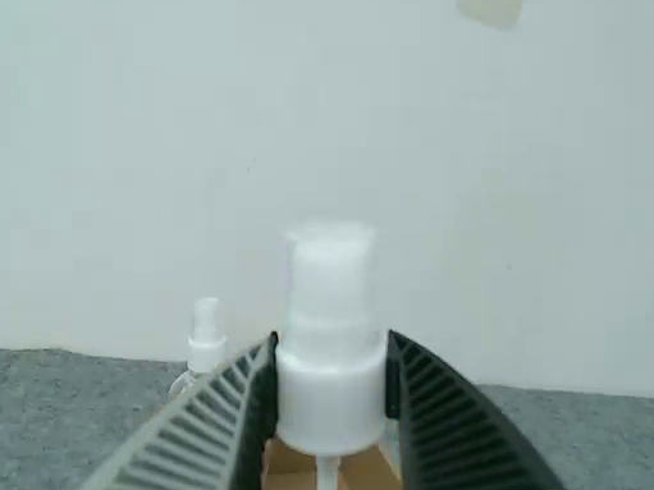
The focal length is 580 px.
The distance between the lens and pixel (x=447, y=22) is 445 mm.
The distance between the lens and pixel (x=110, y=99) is 432 mm.
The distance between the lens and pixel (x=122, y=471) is 86 mm.
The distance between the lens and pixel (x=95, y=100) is 431 mm.
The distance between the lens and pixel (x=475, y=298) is 530 mm.
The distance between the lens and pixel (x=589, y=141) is 507 mm.
